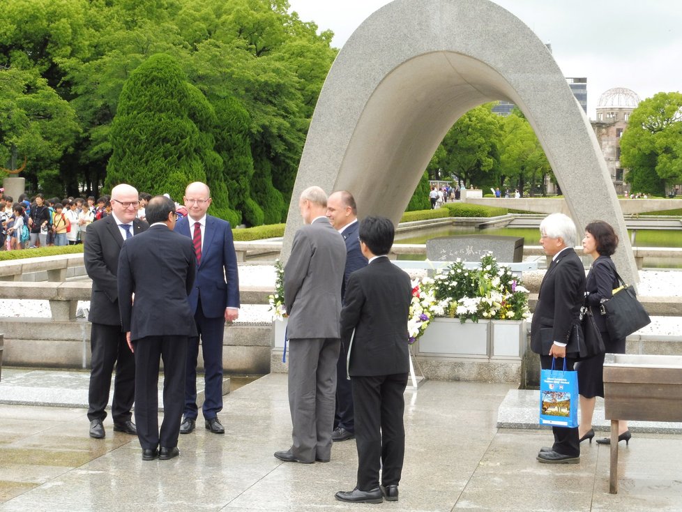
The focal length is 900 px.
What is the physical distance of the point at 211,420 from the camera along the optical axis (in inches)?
268

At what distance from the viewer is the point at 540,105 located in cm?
1032

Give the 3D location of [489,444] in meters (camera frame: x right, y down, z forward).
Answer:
(1.07, 1.36, 6.51)

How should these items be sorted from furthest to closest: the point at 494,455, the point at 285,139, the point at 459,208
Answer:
the point at 459,208 → the point at 285,139 → the point at 494,455

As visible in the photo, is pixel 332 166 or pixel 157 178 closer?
pixel 332 166

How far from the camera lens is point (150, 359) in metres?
6.07

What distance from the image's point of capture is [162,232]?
6.05m

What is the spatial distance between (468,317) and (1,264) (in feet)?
24.9

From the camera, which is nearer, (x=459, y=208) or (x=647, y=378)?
(x=647, y=378)

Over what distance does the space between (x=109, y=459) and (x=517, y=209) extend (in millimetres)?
51557

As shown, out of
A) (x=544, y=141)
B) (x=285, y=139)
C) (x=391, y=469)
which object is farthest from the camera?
(x=285, y=139)

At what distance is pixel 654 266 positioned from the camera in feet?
66.2

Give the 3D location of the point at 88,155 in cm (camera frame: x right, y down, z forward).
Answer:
(-921, -368, 3294)

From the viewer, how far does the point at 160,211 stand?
6090 mm

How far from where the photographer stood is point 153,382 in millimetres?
6090

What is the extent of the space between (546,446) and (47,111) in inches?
1109

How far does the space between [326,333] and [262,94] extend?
92.1ft

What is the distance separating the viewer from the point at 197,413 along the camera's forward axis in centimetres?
710

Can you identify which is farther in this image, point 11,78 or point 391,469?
point 11,78

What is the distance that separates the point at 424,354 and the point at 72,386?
3386 millimetres

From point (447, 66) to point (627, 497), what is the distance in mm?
7138

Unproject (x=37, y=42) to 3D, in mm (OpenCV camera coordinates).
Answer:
(-11977, -8429, 35562)

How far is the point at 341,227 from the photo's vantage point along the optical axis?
21.4ft
